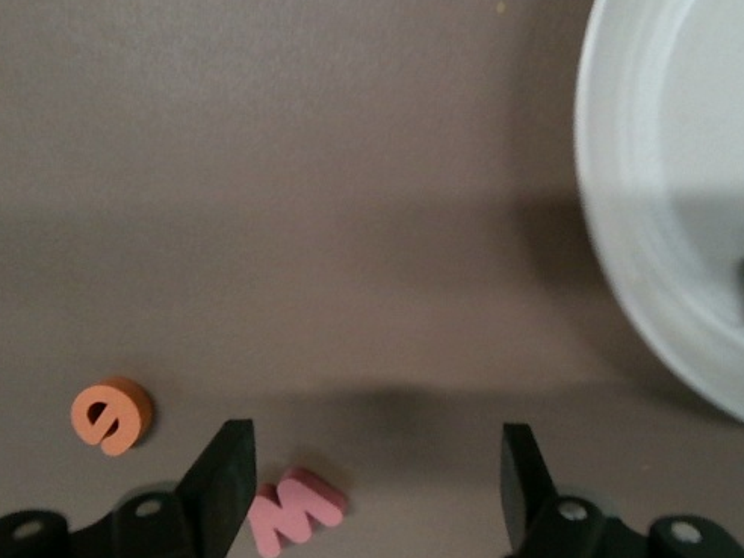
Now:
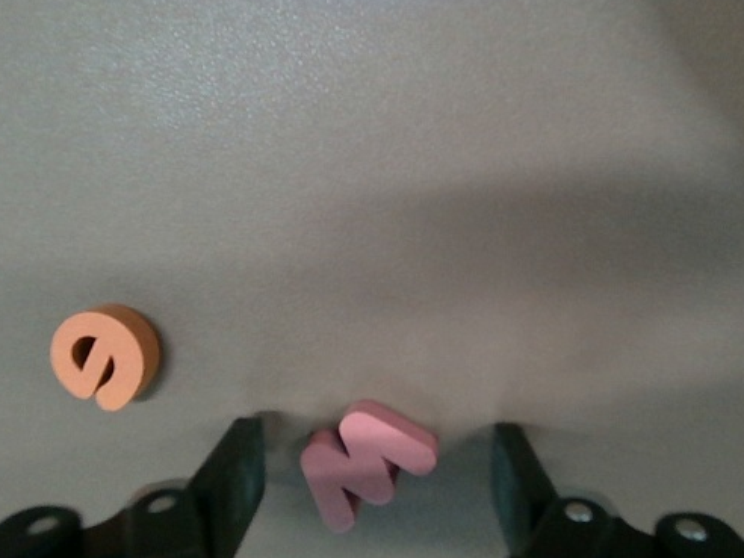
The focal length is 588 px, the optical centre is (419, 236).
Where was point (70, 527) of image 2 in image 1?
on the gripper
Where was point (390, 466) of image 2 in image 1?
[310, 518]
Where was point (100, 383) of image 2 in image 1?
[106, 435]
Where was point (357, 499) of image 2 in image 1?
[284, 537]
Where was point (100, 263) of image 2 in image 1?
[115, 348]
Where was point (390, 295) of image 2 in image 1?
[324, 399]
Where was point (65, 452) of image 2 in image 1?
[70, 478]
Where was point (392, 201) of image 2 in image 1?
[333, 337]
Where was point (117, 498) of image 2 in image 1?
[105, 515]
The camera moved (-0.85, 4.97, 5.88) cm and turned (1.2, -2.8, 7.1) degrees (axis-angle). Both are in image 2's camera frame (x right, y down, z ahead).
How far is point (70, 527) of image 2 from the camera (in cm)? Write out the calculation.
Same point in image 1: it moves with the camera, so can't triangulate
Depth by eye ≈ 10.5 cm
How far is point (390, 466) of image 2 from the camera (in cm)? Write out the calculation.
Same point in image 1: (310, 518)
Lens distortion: small
Corrected for the turn = (310, 518) rotated by (-1.2, 2.8, -7.1) degrees = (375, 541)
Shift in y = 541 − 466 = 75 px
Pixels from centre = 541 − 236 = 305 px
Depth = (focal length × move down − pixels from centre × move ahead) / shift = (588 × 4.97 − 305 × 5.88) / 75 = (2922.36 − 1793.4) / 75 = 1128.96 / 75 = 15.1 cm
